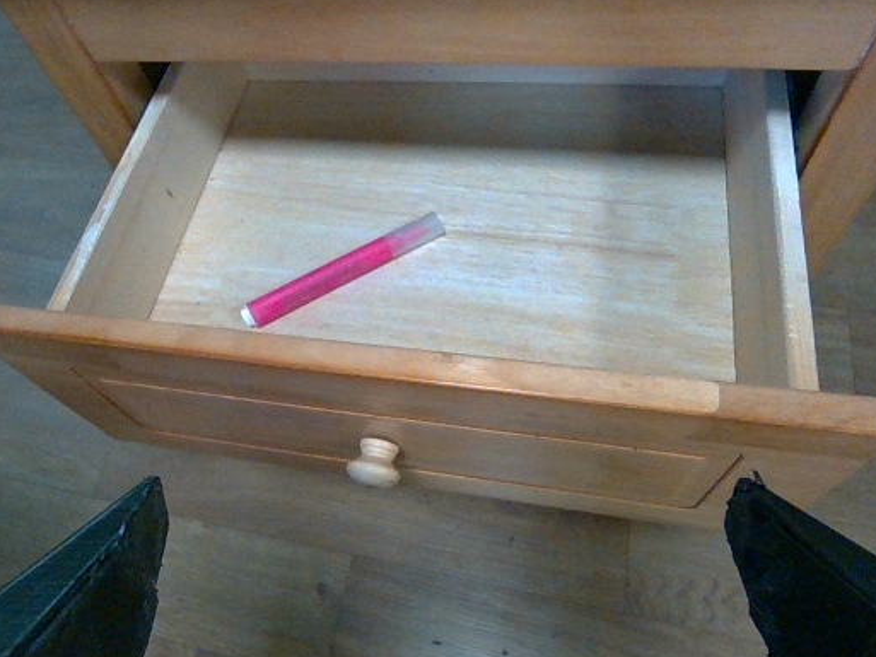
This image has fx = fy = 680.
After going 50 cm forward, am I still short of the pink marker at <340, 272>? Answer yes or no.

no

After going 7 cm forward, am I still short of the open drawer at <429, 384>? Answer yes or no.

yes

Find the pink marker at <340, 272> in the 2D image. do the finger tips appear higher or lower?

lower

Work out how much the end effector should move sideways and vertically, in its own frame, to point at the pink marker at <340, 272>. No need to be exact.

left by 0.03 m and down by 0.09 m

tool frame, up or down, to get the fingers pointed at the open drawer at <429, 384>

down

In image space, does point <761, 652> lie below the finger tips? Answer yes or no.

yes

